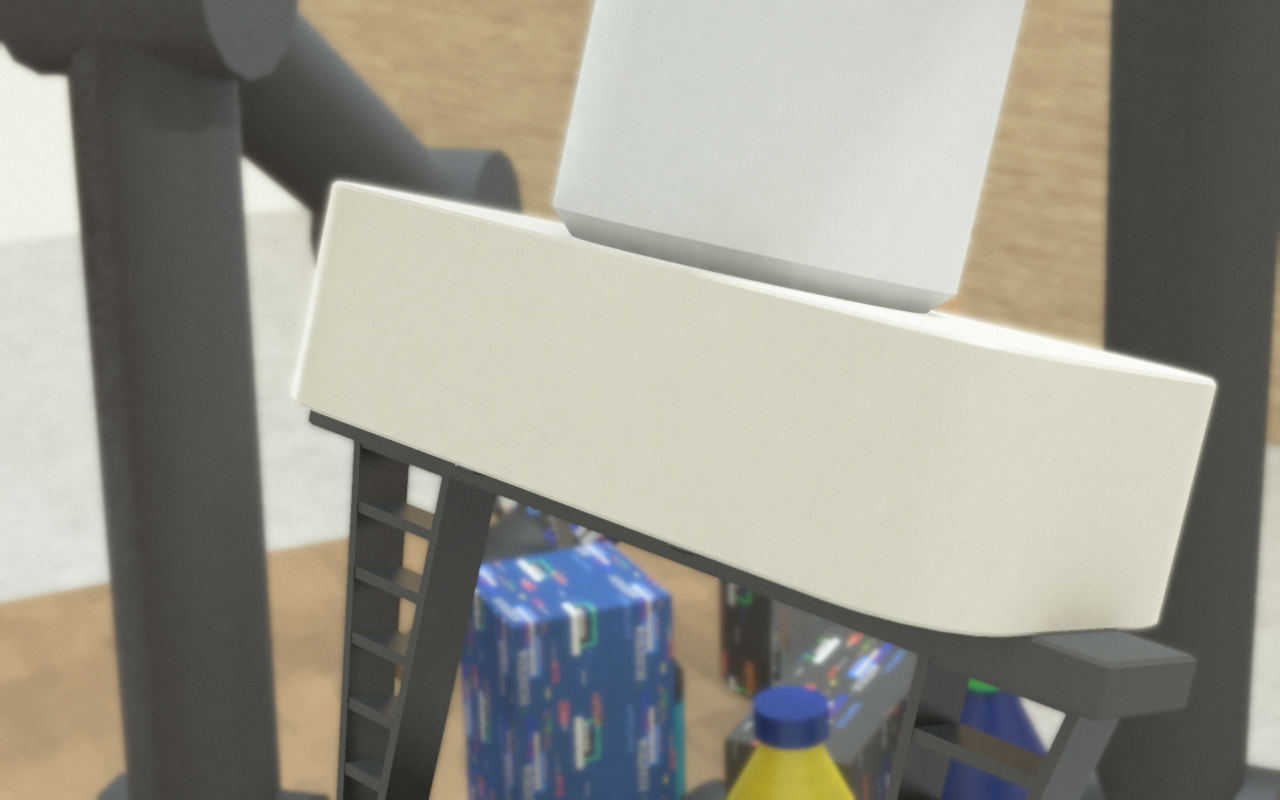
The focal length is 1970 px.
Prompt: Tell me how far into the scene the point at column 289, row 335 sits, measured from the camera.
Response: approx. 4.26 meters

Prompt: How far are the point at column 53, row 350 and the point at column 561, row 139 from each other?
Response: approx. 1.35 meters

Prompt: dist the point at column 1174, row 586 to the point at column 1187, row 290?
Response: approx. 0.10 meters

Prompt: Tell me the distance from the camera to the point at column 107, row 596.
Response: approx. 1.39 meters

